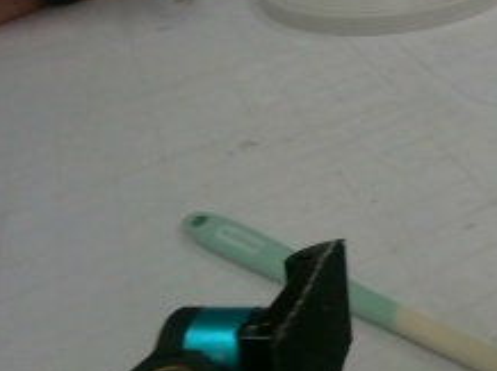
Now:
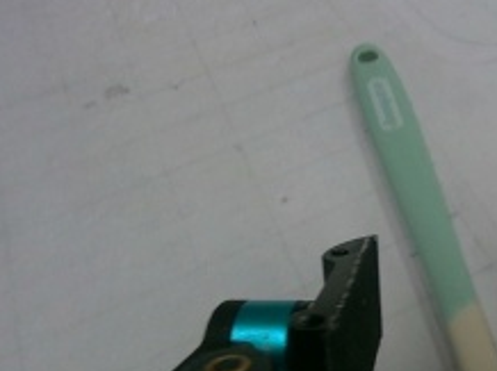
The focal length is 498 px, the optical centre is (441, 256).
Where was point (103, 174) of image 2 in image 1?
[245, 192]
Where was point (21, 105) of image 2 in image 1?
[184, 156]
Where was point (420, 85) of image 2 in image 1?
[462, 131]
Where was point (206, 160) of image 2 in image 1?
[316, 180]
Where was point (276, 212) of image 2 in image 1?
[369, 208]
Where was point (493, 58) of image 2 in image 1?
out of view
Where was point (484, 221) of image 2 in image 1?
out of view
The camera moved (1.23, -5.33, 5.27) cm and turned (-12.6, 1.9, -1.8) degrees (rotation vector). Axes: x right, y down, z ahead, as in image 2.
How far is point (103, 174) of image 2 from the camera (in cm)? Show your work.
In image 1: (245, 192)
Lens distortion: small
Without the rotation = (245, 192) rotated by (12.6, -1.9, 1.8) degrees = (218, 67)
Disparity in x = 218 − 103 = 115 px
Pixels from centre = 218 − 441 = -223 px
Depth = (focal length × move right − pixels from centre × move ahead) ÷ disparity = (498 × 1.23 − (-223) × 5.27) ÷ 115 = (612.54 − (-1175.21)) ÷ 115 = 1787.75 ÷ 115 = 15.5 cm
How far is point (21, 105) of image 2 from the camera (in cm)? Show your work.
In image 1: (184, 156)
Lens distortion: small
Without the rotation = (184, 156) rotated by (12.6, -1.9, 1.8) degrees = (148, 22)
Disparity in x = 148 − 21 = 127 px
Pixels from centre = 148 − 441 = -293 px
Depth = (focal length × move right − pixels from centre × move ahead) ÷ disparity = (498 × 1.23 − (-293) × 5.27) ÷ 127 = (612.54 − (-1544.11)) ÷ 127 = 2156.65 ÷ 127 = 17.0 cm
